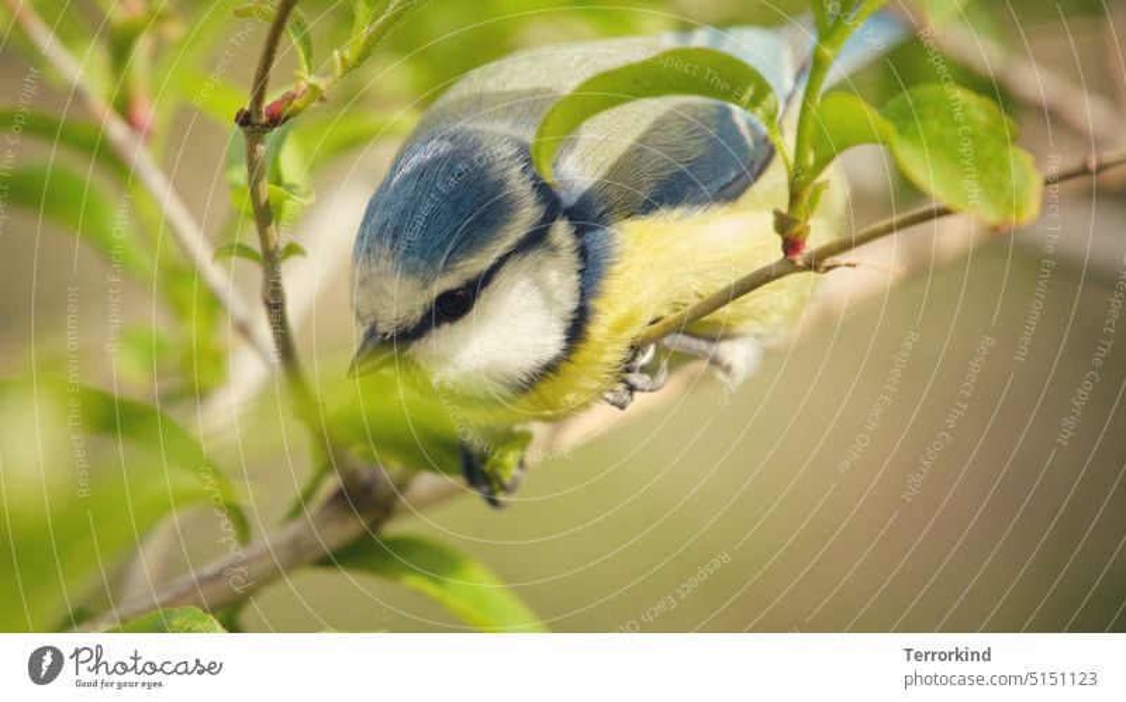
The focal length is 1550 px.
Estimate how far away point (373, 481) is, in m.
0.21
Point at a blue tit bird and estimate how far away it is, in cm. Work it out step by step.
Location: (580, 235)
Edges: (356, 353), (901, 33)
Size in the image = √((901 - 356)² + (353 - 33)²) = 632 px
True size ≈ 8.5 cm
Depth = focal length · true size / size in the image = 1550 · 8.5 / 632 = 20.8 cm
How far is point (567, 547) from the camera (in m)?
0.26
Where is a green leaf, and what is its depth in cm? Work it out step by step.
Location: (656, 85)
Edges: (543, 116), (760, 73)
Size in the image = √((760 - 543)² + (116 - 73)²) = 221 px
True size ≈ 2.6 cm
Depth = focal length · true size / size in the image = 1550 · 2.6 / 221 = 18.2 cm
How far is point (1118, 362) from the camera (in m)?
0.27
